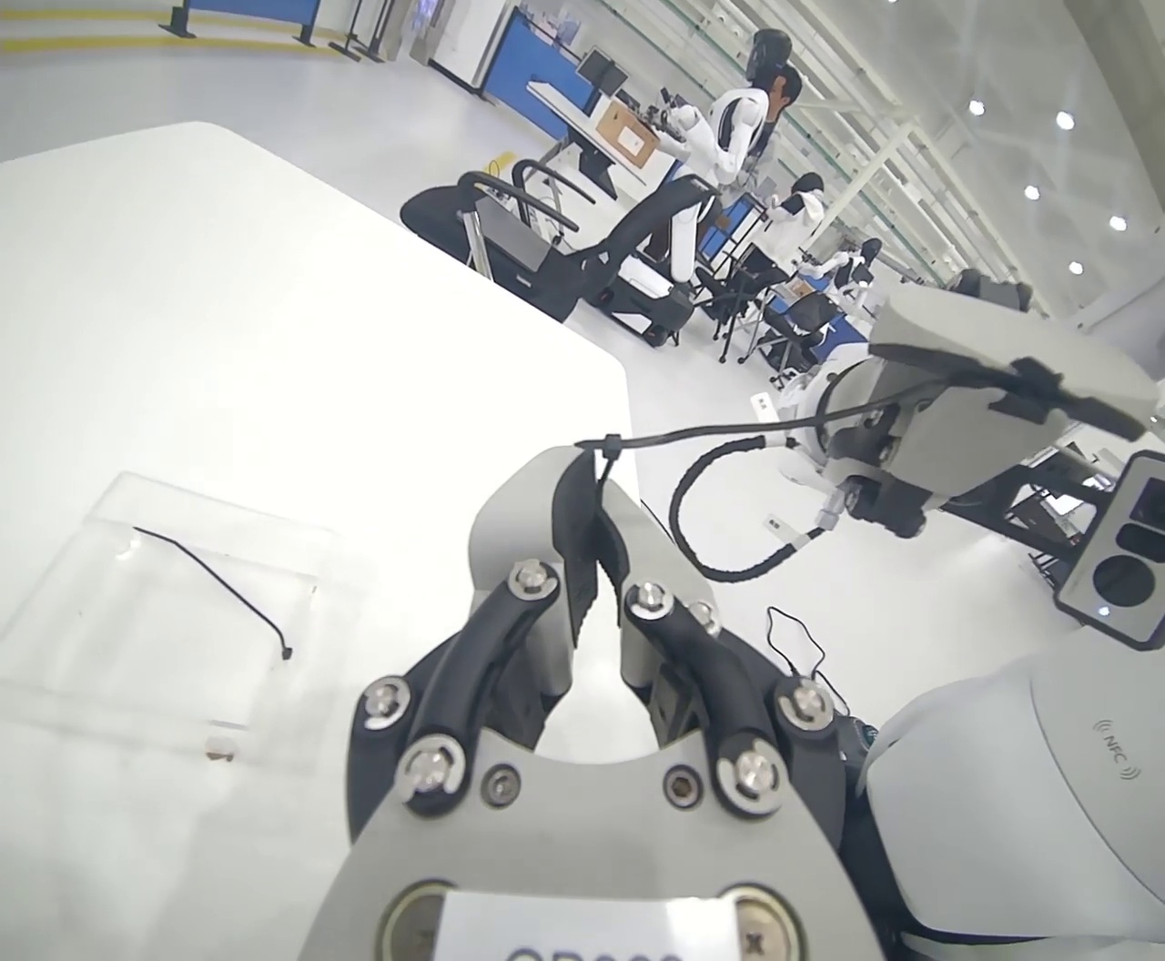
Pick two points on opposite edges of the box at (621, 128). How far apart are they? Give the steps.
Physical size ≈ 30.4 cm
Opposite edges: (604, 112), (650, 156)
Size in pixels = √((650 − 604)² + (156 − 112)²) = 64 px
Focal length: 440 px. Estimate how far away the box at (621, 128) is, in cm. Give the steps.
Distance from the camera = focal length × physical size / size in pixels = 440 × 30.4 / 64 = 209.0 cm
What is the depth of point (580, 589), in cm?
11.3
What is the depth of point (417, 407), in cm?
36.7
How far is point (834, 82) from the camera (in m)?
4.046
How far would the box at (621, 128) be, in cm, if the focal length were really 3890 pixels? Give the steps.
Distance from the camera = focal length × physical size / size in pixels = 3890 × 30.4 / 64 = 1847.8 cm
